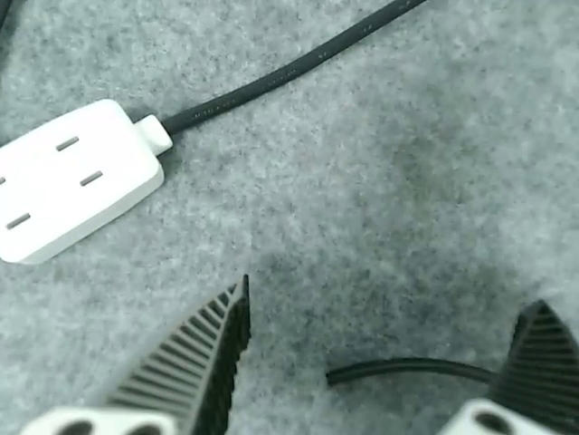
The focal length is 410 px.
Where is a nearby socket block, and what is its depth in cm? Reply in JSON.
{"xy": [72, 181], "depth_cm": 11.5}
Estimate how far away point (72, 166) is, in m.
0.115
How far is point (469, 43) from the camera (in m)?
0.154
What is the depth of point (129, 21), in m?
0.140
